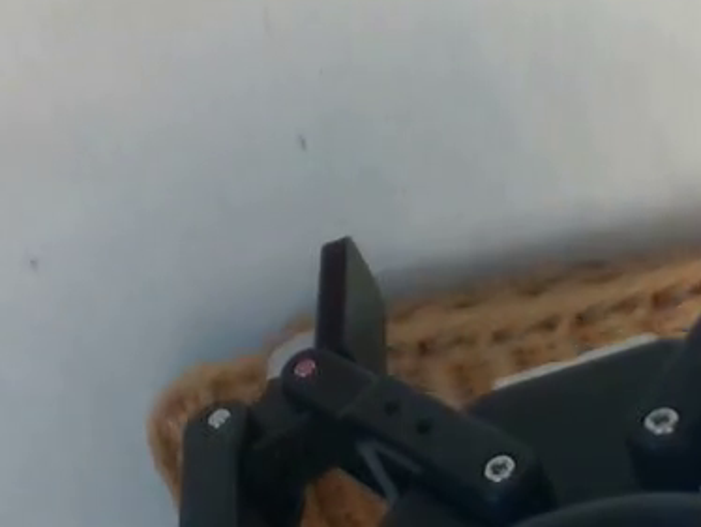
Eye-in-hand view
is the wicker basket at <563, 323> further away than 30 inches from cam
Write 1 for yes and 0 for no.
0
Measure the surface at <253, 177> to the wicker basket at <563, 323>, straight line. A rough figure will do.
approx 5 inches
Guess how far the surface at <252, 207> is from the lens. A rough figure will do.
Close to 16 inches.
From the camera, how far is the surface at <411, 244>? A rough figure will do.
Estimated at 16 inches.
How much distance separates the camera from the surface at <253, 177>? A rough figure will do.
The depth is 16 inches.
